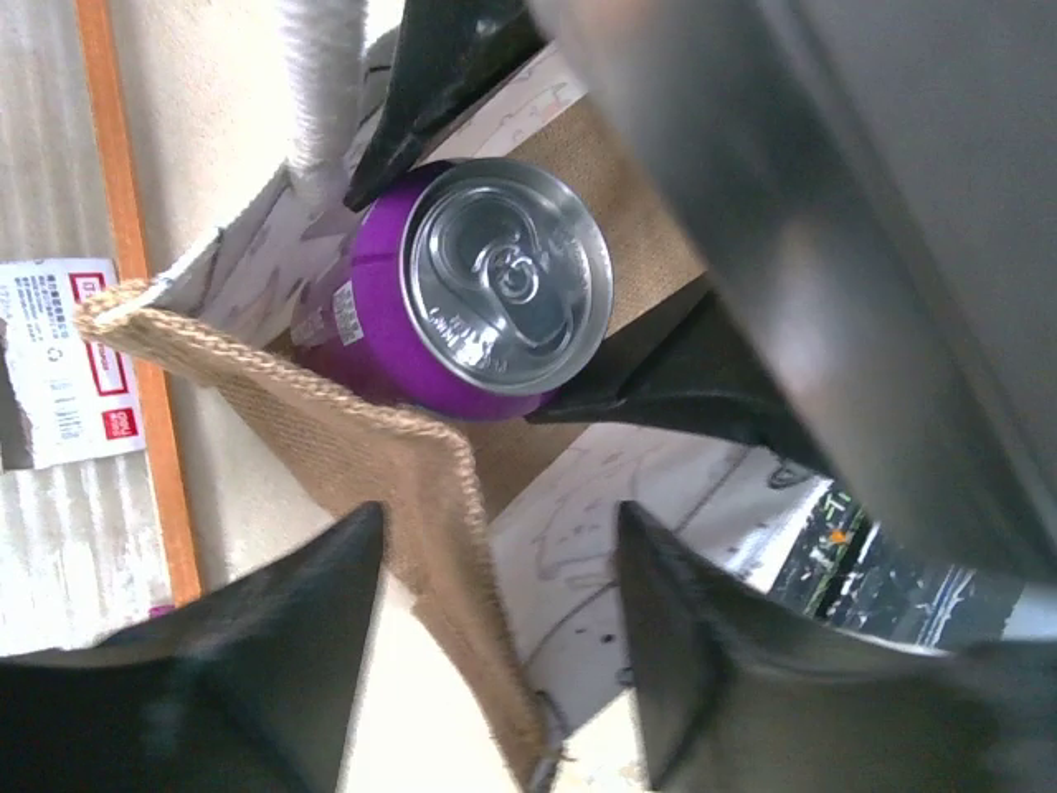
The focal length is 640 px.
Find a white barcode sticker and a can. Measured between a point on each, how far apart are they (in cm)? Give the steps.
White barcode sticker: at (347, 321), depth ≈ 15.1 cm
Can: at (468, 301), depth ≈ 14.3 cm
Gap across the image ≈ 3.0 cm
Depth gap = 15.1 - 14.3 = 0.8 cm
Distance = √(gap across the image² + depth gap²) = √(3.0² + 0.8²) = 3.1 cm
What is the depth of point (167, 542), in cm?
21.4
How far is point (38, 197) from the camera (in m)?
0.229
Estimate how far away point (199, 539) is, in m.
0.244
